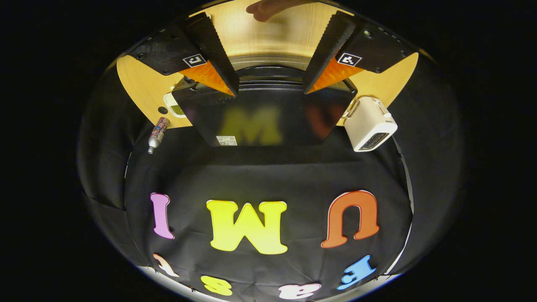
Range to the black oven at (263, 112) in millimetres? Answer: 212
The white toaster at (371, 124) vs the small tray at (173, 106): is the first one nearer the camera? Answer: yes
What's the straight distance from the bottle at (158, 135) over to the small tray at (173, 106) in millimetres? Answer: 146
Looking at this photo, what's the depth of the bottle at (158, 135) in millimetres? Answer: 380
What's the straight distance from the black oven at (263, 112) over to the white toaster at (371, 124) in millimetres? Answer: 326
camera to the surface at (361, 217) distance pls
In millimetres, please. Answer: 399
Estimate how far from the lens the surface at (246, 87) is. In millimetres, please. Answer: 164
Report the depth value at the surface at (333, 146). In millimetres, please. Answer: 541
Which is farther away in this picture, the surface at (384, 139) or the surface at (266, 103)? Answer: surface at (384, 139)
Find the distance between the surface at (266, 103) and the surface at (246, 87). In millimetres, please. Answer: 43
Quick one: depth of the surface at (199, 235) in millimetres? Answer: 386
